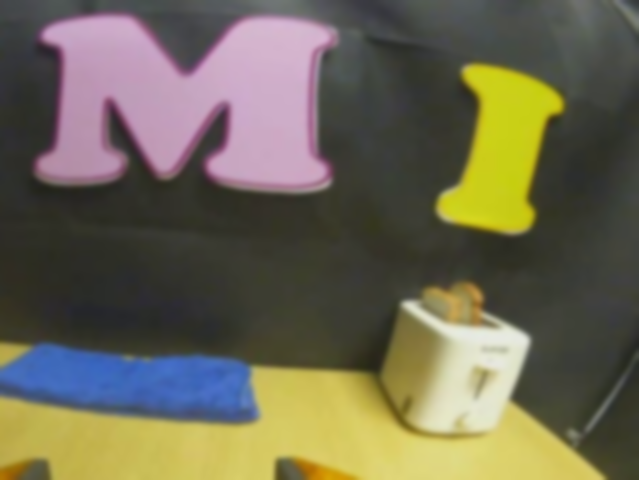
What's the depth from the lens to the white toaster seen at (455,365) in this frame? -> 49.2 cm
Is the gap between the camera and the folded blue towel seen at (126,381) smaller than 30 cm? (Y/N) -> N
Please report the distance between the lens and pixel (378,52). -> 58.6 cm
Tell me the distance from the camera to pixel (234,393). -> 51.8 cm
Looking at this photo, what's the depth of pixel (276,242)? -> 60.7 cm
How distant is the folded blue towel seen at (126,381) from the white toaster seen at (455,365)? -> 41.4 cm
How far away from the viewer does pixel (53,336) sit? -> 57.4 cm
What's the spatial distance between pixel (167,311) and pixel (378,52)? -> 52.2 cm
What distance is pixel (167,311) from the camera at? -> 60.1 cm
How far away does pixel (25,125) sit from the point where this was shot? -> 50.0 cm
